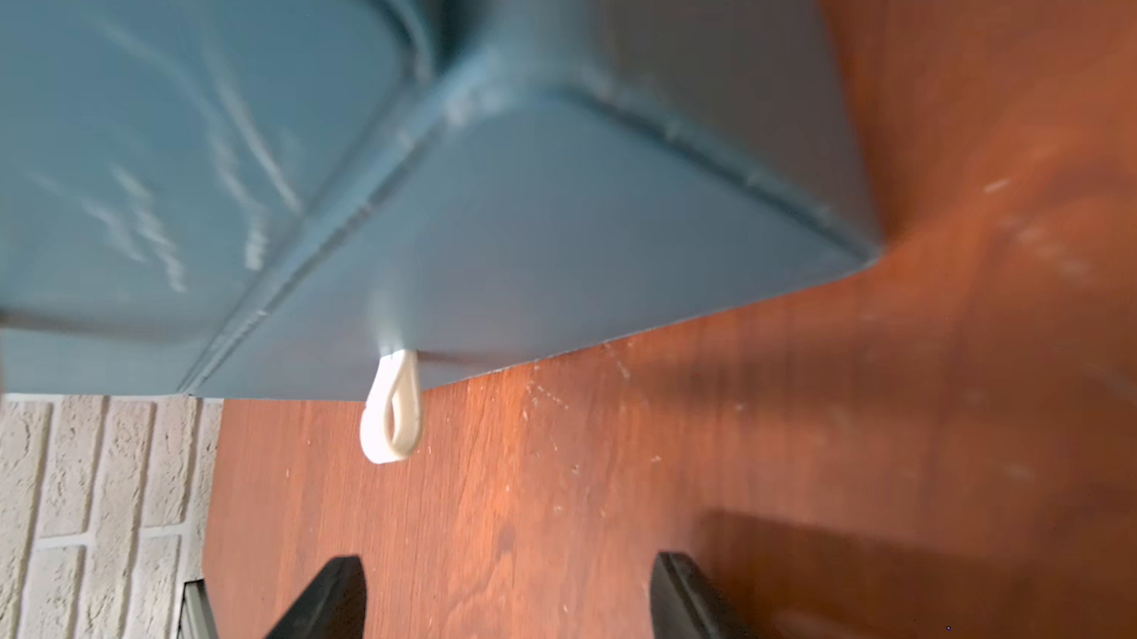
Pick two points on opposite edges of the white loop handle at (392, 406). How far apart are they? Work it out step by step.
True size ≈ 1.3 cm
Opposite edges: (365, 406), (421, 406)
Size in the image = 421 − 365 = 56 px
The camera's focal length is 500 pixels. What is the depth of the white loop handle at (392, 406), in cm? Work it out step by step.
Depth = focal length × true size / size in the image = 500 × 1.3 / 56 = 11.6 cm
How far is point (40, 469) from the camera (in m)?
0.541
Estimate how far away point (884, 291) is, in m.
0.072
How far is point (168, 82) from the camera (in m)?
0.040
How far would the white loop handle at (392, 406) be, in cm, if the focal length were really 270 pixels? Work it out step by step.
Depth = focal length × true size / size in the image = 270 × 1.3 / 56 = 6.3 cm
